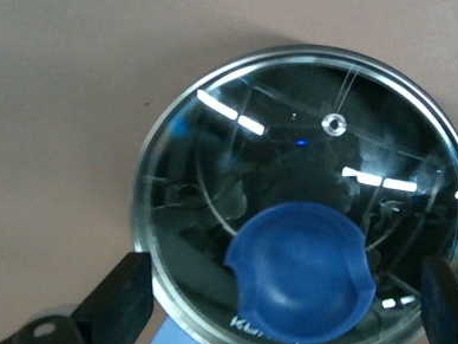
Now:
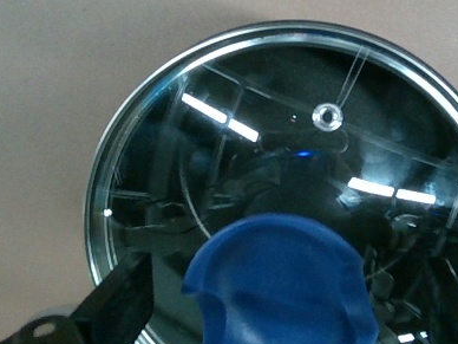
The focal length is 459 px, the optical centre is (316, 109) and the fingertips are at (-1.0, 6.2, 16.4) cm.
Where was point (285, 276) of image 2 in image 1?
[304, 250]
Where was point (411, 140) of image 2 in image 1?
[399, 138]
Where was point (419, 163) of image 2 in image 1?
[405, 158]
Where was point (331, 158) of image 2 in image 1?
[335, 156]
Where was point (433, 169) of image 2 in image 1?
[417, 164]
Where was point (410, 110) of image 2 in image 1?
[399, 115]
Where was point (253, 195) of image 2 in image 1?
[271, 184]
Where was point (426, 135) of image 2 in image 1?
[411, 133]
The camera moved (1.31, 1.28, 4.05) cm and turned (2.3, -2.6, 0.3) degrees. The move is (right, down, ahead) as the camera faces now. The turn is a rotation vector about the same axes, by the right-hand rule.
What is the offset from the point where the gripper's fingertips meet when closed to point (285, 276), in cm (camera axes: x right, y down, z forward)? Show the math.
Same point in image 1: (304, 250)
Lens distortion: small
Without the rotation = (304, 250) rotated by (-2.3, 2.6, -0.3) degrees = (326, 270)
Parallax in x = 326 - 285 = 41 px
Pixels from centre = 326 - 316 = 10 px
Depth = (focal length * move right - pixels from centre * move ahead) / parallax = (459 * 1.31 - 10 * 4.05) / 41 = (601.29 - 40.5) / 41 = 560.79 / 41 = 13.7 cm
Right of the camera = (x - centre x) * depth / focal length = (285 - 316) * 13.7 / 459 = -0.9 cm
Down from the camera = (y - centre y) * depth / focal length = (276 - 109) * 13.7 / 459 = 5.0 cm
From the fingertips = (right, down, depth) - fingertips = (-0.9, 5.0, 13.7) - (-1.0, 6.2, 16.4) = (0.1, -1.2, -2.7) cm
If I closed now, would that point be between the fingertips? maybe
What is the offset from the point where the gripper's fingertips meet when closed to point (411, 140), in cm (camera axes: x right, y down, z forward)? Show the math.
Same point in image 1: (399, 138)
Lens distortion: small, but the point shifts too little to triangulate reliably
Depth: about 19.7 cm
Right of the camera = (x - centre x) * depth / focal length = (411 - 316) * 19.7 / 459 = 4.1 cm
Down from the camera = (y - centre y) * depth / focal length = (140 - 109) * 19.7 / 459 = 1.3 cm
From the fingertips = (right, down, depth) - fingertips = (4.1, 1.3, 19.7) - (-1.0, 6.2, 16.4) = (5.1, -4.9, 3.3) cm
If I closed now, would that point be between the fingertips? no
